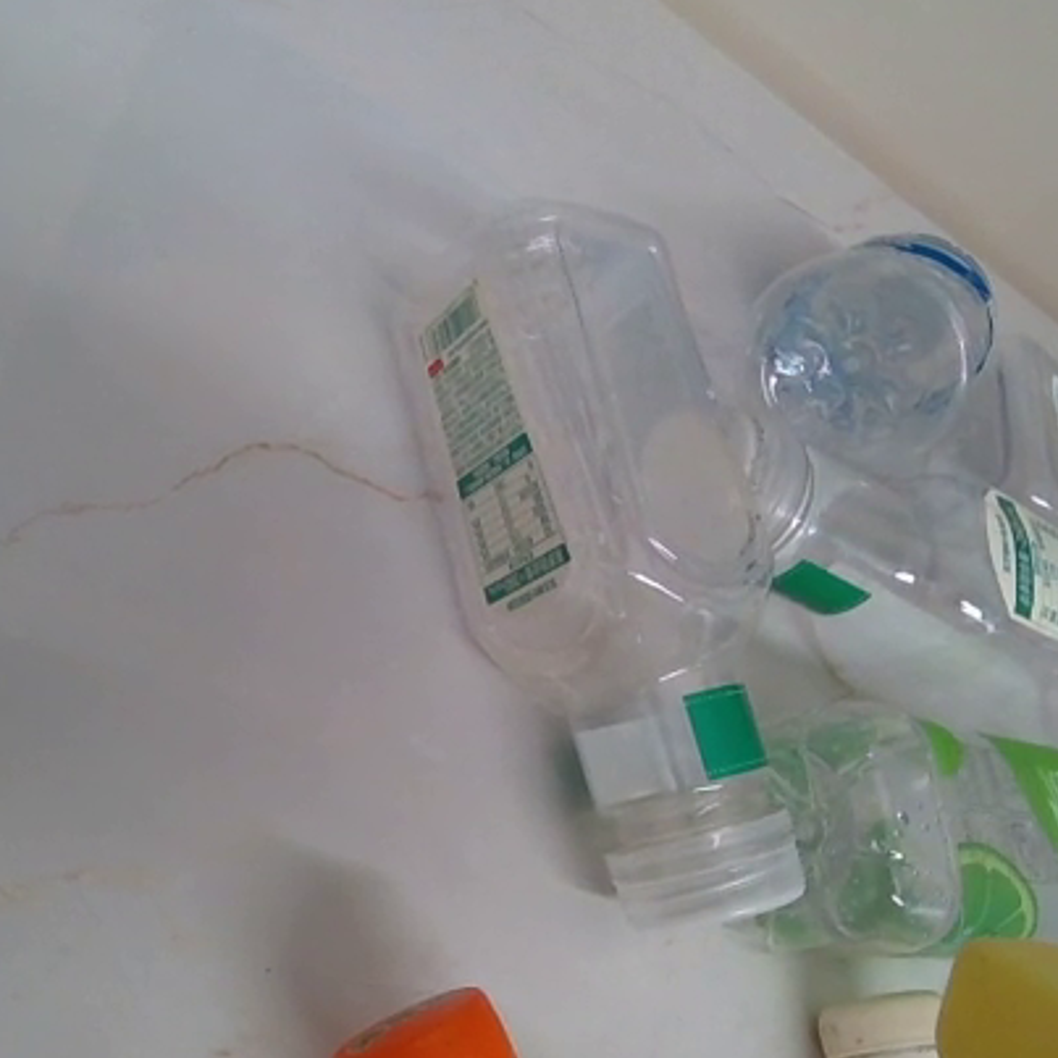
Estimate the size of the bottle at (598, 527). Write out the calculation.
Physical size: about 16.2 cm
Edge pixels: (505, 216), (715, 915)
Size in the image = sqrt((715 - 505)^2 + (915 - 216)^2) = 730 px
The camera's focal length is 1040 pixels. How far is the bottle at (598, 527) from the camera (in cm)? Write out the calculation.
Distance = focal length * physical size / size in the image = 1040 * 16.2 / 730 = 23.1 cm
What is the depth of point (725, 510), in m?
0.230
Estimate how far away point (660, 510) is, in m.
0.219
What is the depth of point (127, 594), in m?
0.205
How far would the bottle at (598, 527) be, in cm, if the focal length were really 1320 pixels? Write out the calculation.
Distance = focal length * physical size / size in the image = 1320 * 16.2 / 730 = 29.3 cm
